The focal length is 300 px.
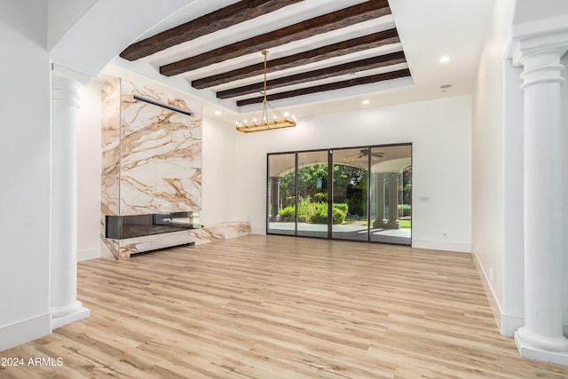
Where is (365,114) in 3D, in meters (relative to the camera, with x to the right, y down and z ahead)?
(2.06, -1.92, 7.69)

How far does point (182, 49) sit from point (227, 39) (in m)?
0.88

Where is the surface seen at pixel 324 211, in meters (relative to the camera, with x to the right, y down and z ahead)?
(1.11, 0.61, 8.34)

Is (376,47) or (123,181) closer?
(376,47)

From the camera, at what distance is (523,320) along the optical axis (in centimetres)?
257

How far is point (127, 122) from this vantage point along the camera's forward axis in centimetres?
584

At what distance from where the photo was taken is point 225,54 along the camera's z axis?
203 inches

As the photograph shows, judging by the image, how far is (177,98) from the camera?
6840 millimetres

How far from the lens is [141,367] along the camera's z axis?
7.04 ft

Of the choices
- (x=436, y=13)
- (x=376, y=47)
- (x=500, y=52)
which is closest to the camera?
(x=500, y=52)

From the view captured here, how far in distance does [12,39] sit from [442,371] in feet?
13.5

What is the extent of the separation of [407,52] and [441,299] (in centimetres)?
353

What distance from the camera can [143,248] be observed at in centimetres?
614

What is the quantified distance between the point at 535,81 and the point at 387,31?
267 centimetres

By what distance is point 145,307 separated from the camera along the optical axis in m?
3.28

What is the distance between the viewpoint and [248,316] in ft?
10.0

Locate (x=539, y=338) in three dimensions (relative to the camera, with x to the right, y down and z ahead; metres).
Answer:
(1.95, 1.14, 2.31)

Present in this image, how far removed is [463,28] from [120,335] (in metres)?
5.19

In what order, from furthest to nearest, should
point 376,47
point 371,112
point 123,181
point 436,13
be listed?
1. point 371,112
2. point 123,181
3. point 376,47
4. point 436,13

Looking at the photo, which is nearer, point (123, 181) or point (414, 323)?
point (414, 323)

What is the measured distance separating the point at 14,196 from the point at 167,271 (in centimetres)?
275

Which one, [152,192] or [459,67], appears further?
[152,192]

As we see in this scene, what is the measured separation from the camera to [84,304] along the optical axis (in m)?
3.35
